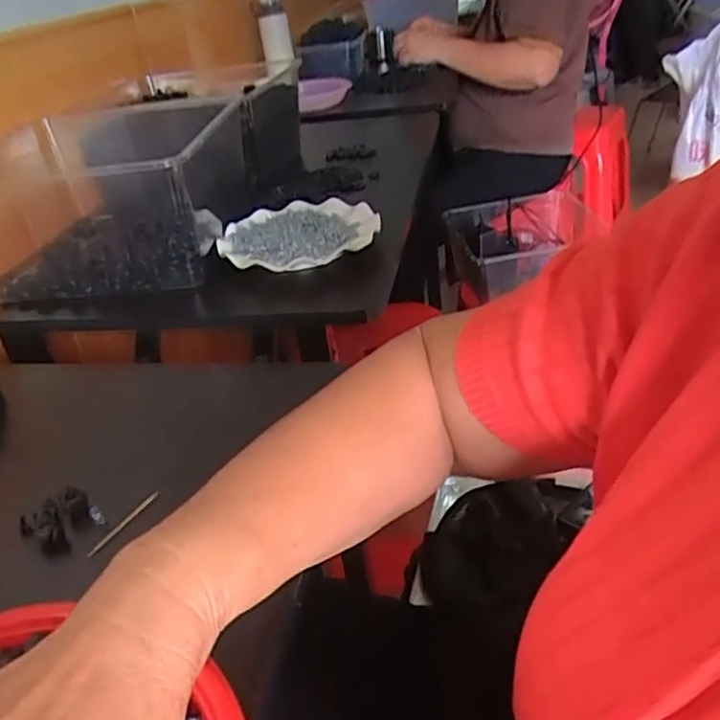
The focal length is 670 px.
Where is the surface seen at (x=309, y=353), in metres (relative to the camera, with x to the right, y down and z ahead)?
(-0.053, -0.007, 0.705)

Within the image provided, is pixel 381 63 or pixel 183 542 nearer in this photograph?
pixel 183 542

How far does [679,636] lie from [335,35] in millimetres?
1877

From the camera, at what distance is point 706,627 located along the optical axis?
0.205 m

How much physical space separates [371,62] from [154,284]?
1.570 m

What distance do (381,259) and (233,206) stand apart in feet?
0.667

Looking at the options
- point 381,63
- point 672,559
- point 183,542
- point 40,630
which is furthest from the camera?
point 381,63

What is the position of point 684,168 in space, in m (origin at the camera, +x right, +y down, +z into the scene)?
(1.077, -0.638, 2.235)

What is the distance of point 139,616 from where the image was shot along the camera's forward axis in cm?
24.2

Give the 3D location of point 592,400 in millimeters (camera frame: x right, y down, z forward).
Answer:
(101, 18, 294)

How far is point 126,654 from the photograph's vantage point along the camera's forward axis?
0.760 feet

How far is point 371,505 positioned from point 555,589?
0.104 meters

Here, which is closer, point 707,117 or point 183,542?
point 183,542

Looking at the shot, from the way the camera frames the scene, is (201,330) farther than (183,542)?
Yes

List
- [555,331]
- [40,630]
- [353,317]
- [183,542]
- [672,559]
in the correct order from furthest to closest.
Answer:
[353,317], [40,630], [555,331], [183,542], [672,559]

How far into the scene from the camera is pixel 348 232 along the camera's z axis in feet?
2.542

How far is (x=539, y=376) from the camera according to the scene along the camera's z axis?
309mm

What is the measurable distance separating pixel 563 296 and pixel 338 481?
0.447ft

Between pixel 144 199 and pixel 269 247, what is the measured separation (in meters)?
0.291

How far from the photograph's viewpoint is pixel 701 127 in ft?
7.013

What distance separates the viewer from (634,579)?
23.7 centimetres

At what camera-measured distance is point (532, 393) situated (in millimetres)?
310

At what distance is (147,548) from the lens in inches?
10.73
